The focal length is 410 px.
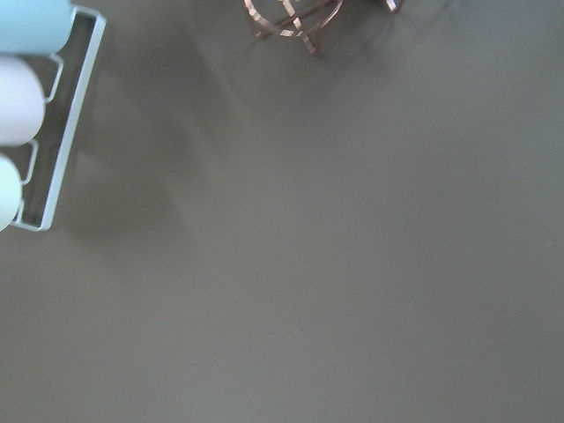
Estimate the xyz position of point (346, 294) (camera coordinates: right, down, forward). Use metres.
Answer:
(0.062, 0.078, 0.394)

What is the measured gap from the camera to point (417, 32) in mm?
407

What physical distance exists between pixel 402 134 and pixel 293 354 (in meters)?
0.239

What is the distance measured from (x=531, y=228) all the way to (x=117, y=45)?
0.446 m

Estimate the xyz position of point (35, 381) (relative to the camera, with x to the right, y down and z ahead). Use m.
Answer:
(-0.242, 0.164, 0.400)

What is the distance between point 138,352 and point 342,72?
0.339m

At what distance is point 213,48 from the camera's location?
0.410m

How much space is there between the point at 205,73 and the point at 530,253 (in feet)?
1.184

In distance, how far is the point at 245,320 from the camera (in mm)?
398

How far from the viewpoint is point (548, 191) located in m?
0.396

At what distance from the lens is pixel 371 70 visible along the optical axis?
406 millimetres

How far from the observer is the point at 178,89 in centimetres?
40.9

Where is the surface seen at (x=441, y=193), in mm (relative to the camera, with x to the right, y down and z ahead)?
(154, -20, 397)

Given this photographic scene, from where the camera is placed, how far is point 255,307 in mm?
398

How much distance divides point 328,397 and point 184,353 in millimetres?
145

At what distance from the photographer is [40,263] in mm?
405

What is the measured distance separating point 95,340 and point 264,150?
9.83 inches

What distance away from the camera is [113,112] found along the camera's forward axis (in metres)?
0.409
